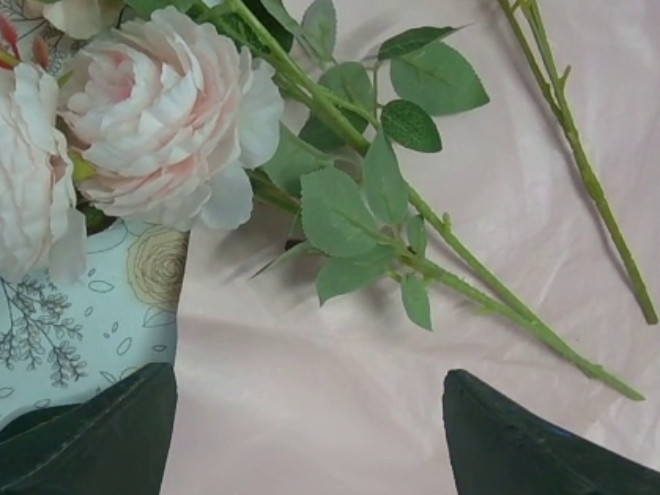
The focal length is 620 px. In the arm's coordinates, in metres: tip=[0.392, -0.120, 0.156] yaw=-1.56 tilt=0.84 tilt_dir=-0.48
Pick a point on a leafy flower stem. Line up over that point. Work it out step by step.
Leafy flower stem: pixel (547, 74)
Going straight down, the gripper lands at: (163, 300)
Offset right in the image ~ 0.215 m
Offset up in the image ~ 0.114 m
Image right, in the arm's axes = (cos(yaw), sin(yaw)) = (cos(-1.56), sin(-1.56)) = (0.011, -1.000)
Image up, in the arm's axes = (-sin(yaw), cos(yaw)) = (1.000, 0.011)
Move = offset right * image right + offset up * image up = 0.215 * (0.011, -1.000) + 0.114 * (1.000, 0.011) = (0.116, -0.214) m
Target = tip + move = (0.392, -0.120) + (0.116, -0.214) = (0.508, -0.334) m
Length of the move = sqrt(0.116**2 + (-0.214)**2) = 0.243 m
Lined up to begin with (within 0.02 m)? 0.243 >= 0.02, so no
